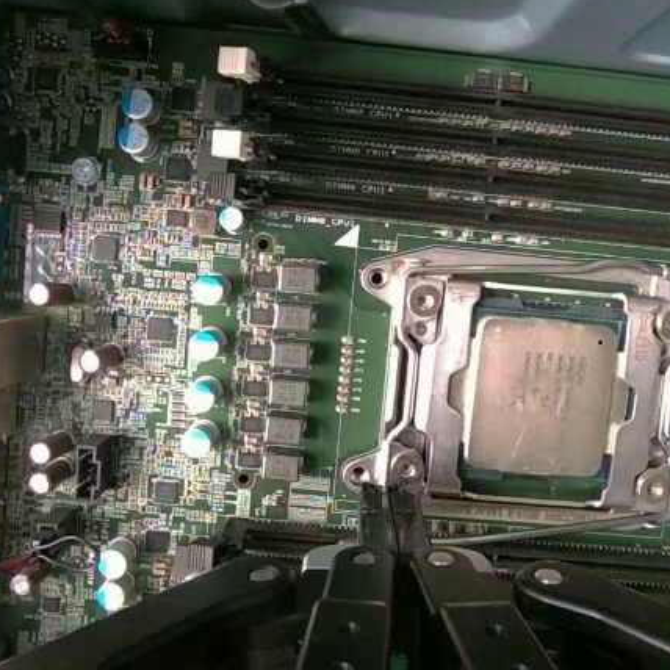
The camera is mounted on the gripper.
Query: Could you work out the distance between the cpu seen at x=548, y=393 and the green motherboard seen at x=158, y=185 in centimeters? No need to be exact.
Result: Somewhere around 12 cm.
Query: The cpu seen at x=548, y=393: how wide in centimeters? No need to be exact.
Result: 4 cm wide.
